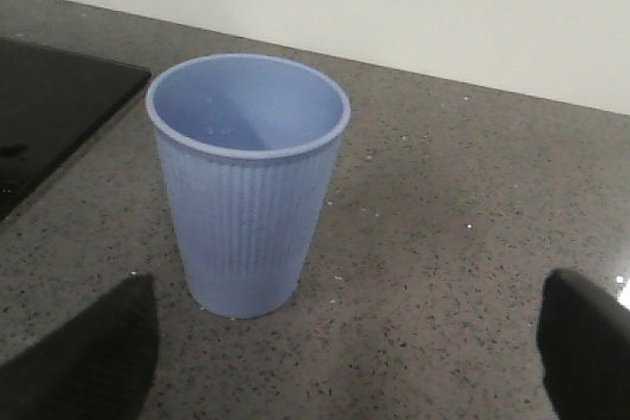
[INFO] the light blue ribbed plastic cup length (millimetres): 117
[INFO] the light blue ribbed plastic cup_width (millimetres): 67
